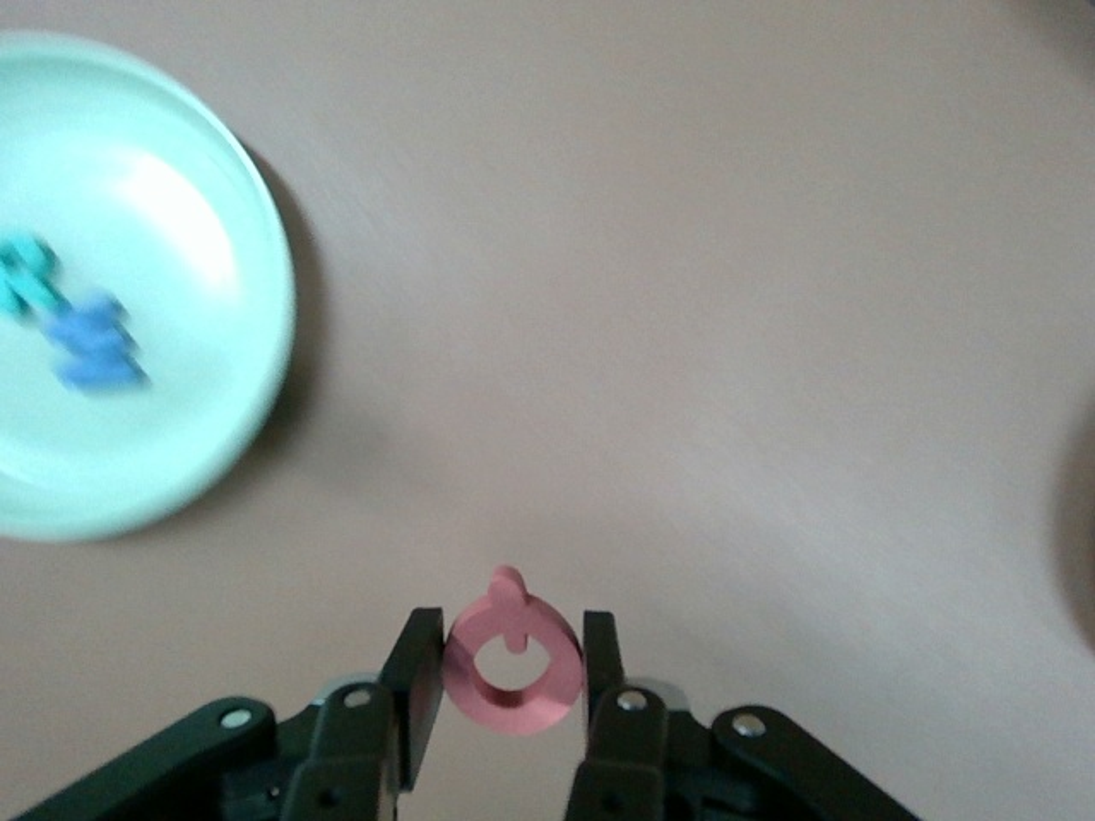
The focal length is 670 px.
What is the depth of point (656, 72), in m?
0.298
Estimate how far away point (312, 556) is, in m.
0.299
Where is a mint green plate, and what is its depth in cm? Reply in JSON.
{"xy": [124, 171], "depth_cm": 28.6}
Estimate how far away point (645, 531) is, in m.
0.305
